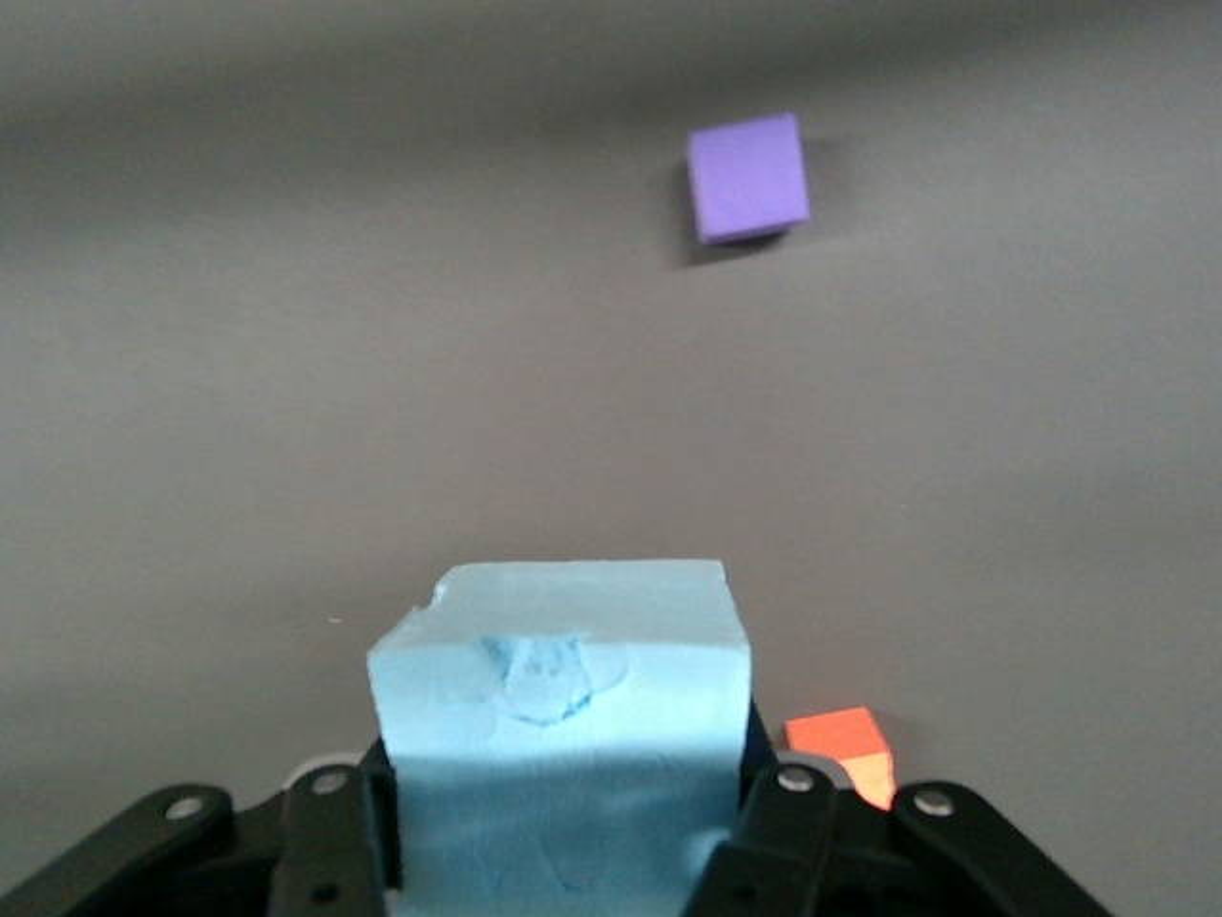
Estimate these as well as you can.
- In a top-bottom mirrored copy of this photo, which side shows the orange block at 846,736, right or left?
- right
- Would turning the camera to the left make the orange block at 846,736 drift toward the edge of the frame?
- yes
